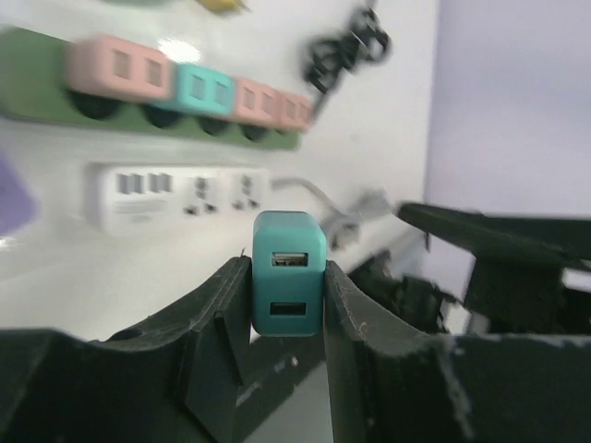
If the camera were focused on the teal plug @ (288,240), would switching to the white USB socket block @ (132,198) mean focusing nearer?
A) no B) yes
A
If a plate must go to the right of both the white USB socket block @ (132,198) and the teal plug in the image, which one must it go beside, the white USB socket block @ (132,198) or the teal plug?
A) the white USB socket block B) the teal plug
B
Moving the white USB socket block @ (132,198) away from the photo's centre by pulling: which side is the puller on, left or right?
A) right B) left
B
With two side-by-side cameras at this spot, which would have the smaller pixel offset between views: the white USB socket block @ (132,198) or the teal plug?
A) the teal plug B) the white USB socket block
B
